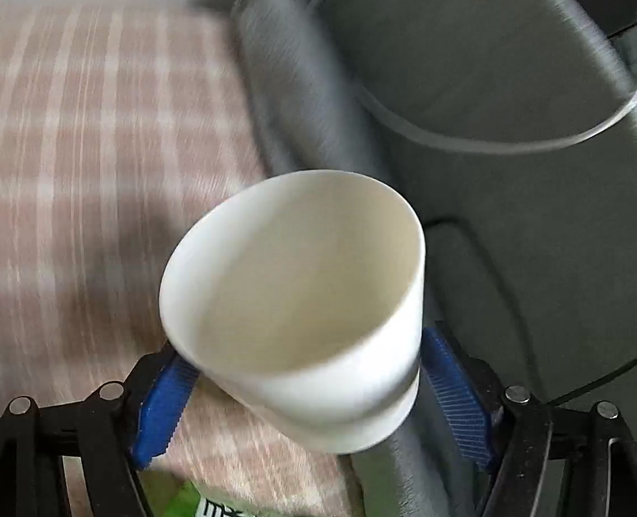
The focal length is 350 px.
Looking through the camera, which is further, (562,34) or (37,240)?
(37,240)

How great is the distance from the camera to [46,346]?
126 mm

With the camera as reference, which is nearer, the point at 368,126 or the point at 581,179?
the point at 581,179

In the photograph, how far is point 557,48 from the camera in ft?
0.330

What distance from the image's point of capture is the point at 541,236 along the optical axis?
126mm

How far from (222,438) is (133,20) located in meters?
0.295

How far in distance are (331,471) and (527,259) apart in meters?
0.164

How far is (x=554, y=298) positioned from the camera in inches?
4.80

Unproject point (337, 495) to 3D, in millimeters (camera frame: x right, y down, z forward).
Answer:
(13, 152, 182)

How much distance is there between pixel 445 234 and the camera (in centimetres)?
17.1

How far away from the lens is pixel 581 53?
93 mm

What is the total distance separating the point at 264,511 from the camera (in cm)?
15.4

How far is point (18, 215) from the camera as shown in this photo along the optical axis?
0.427 ft

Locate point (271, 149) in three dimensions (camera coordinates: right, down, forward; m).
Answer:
(-0.027, -0.064, 0.195)

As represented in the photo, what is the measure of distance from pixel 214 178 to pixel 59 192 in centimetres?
9.4

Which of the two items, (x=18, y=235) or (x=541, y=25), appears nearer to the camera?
(x=541, y=25)

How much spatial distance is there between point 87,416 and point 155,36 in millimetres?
254
